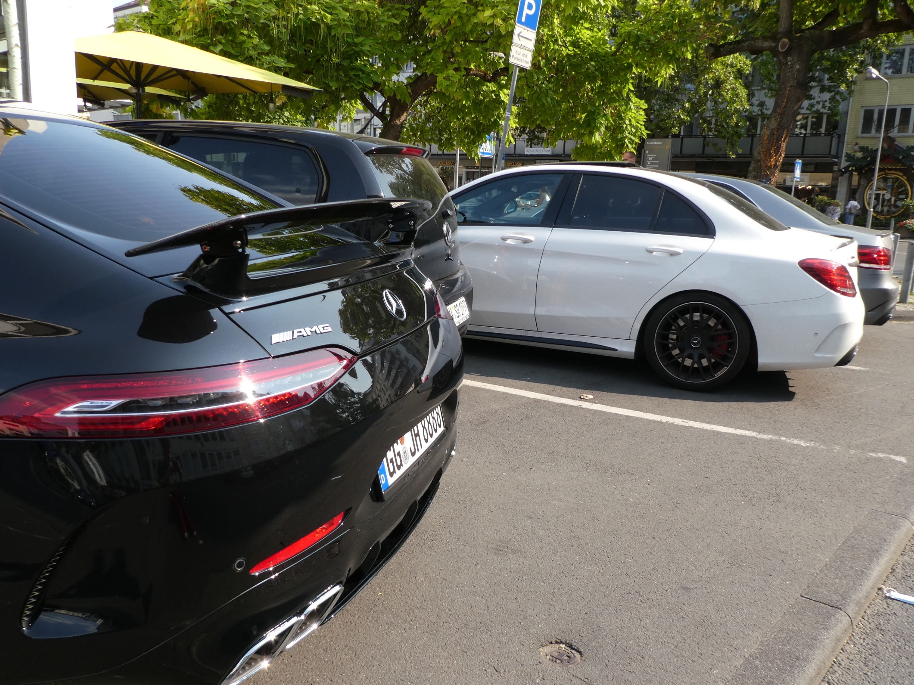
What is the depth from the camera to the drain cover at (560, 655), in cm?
251.4
